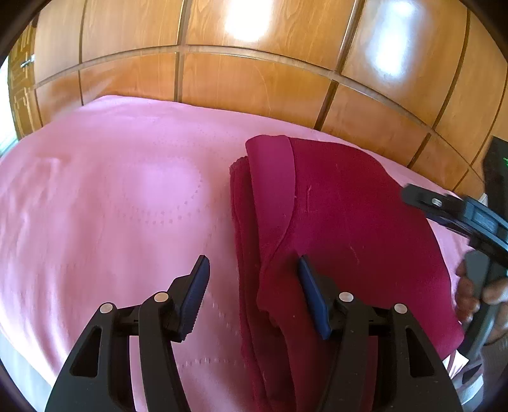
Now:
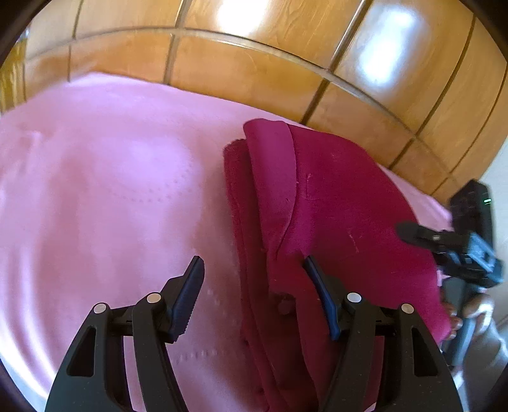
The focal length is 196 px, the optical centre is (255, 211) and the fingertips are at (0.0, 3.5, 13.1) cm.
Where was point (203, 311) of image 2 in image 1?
[207, 322]
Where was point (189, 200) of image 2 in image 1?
[197, 221]
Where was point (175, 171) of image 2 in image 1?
[185, 192]
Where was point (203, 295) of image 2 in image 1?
[208, 308]
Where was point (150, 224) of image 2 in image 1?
[162, 246]
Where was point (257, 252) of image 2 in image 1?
[254, 268]
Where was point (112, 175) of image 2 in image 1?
[127, 199]
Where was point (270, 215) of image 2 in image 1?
[265, 231]
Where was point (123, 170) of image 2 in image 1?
[137, 193]
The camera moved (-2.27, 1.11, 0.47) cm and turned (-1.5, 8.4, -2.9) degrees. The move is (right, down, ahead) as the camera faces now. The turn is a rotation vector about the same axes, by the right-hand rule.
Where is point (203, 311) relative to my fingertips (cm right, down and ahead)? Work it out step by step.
Same point in image 1: (207, 322)
Lens distortion: significant, but it mostly cancels in the depth
Without the rotation = (207, 322) rotated by (1.5, -8.4, 2.9) degrees = (170, 317)
Parallax in x = 170 − 203 = -33 px
Pixels from centre = 170 − 255 = -85 px
Depth = (focal length × move right − pixels from centre × move ahead) / parallax = (196 × (-2.27) − (-85) × 0.47) / (-33) = (-444.92 − (-39.95)) / (-33) = -404.97 / (-33) = 12.3 cm
Right of the camera ≈ -3.7 cm
Down from the camera ≈ 7.1 cm
From the fingertips = (right, down, depth) − fingertips = (-3.7, 7.1, 12.3) − (0.0, 3.5, 13.1) = (-3.7, 3.6, -0.8) cm
Between the fingers? no
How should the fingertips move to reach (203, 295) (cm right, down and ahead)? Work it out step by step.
Same point in image 1: (208, 308)
Lens distortion: significant, but it mostly cancels in the depth
Without the rotation = (208, 308) rotated by (1.5, -8.4, 2.9) degrees = (172, 303)
Parallax in x = 172 − 203 = -31 px
Pixels from centre = 172 − 255 = -83 px
Depth = (focal length × move right − pixels from centre × move ahead) / parallax = (196 × (-2.27) − (-83) × 0.47) / (-31) = (-444.92 − (-39.01)) / (-31) = -405.91 / (-31) = 13.1 cm
Right of the camera ≈ -3.8 cm
Down from the camera ≈ 6.2 cm
From the fingertips = (right, down, depth) − fingertips = (-3.8, 6.2, 13.1) − (0.0, 3.5, 13.1) = (-3.8, 2.7, 0.0) cm
Between the fingers? no
